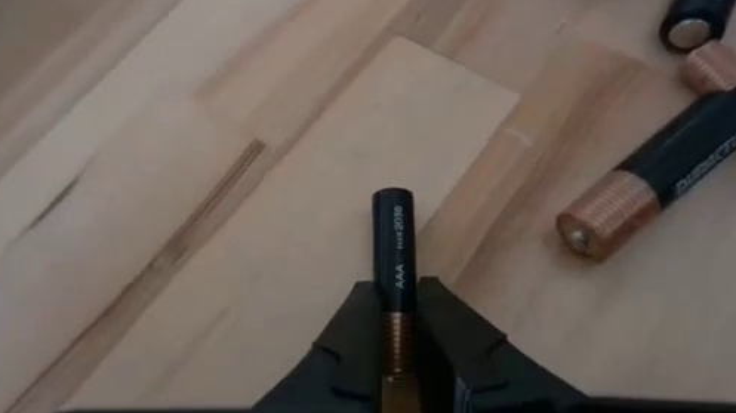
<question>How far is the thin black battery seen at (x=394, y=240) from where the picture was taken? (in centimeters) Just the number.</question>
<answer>10</answer>
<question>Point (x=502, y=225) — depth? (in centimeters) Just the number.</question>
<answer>12</answer>
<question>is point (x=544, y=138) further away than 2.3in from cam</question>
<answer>Yes.</answer>
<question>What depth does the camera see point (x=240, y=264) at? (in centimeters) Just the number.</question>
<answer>12</answer>
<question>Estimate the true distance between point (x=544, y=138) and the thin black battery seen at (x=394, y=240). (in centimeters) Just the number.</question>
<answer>5</answer>
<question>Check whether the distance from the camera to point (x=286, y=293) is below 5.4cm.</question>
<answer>No.</answer>
